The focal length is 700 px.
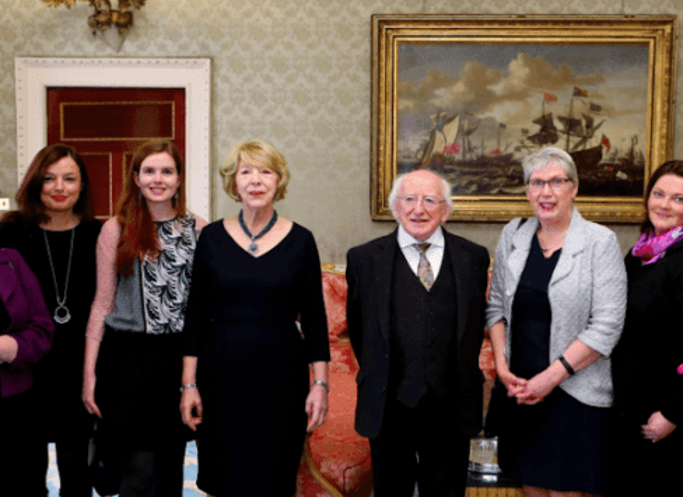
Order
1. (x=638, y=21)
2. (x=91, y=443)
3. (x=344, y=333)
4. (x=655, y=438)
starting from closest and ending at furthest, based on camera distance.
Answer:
(x=655, y=438) < (x=91, y=443) < (x=344, y=333) < (x=638, y=21)

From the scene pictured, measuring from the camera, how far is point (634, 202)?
527 cm

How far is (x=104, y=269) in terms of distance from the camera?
2416 mm

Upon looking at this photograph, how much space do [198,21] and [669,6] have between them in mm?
3563

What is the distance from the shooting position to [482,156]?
5.38 meters

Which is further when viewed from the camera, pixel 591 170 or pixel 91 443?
pixel 591 170

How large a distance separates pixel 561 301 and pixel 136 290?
140cm

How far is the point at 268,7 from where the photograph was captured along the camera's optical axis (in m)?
5.48

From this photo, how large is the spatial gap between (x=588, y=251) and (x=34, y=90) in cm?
483

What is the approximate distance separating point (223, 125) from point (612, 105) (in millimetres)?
2979

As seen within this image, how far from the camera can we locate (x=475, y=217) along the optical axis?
5.39m

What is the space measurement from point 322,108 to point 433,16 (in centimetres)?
108

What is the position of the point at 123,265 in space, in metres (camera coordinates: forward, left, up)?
(2.38, 0.73, -0.06)

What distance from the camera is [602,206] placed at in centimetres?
528

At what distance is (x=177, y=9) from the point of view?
5.51 meters

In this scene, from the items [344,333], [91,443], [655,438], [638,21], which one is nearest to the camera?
[655,438]

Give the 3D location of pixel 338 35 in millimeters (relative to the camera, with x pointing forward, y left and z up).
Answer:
(5459, 23, 1631)

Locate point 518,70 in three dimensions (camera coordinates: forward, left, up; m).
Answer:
(5.32, -1.34, 1.34)

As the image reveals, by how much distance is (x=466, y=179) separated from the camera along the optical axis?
5.40m

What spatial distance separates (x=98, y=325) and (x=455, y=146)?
3.58 meters

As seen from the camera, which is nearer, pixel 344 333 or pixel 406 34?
pixel 344 333

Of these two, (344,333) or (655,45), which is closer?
(344,333)

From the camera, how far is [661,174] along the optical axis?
2.27 metres
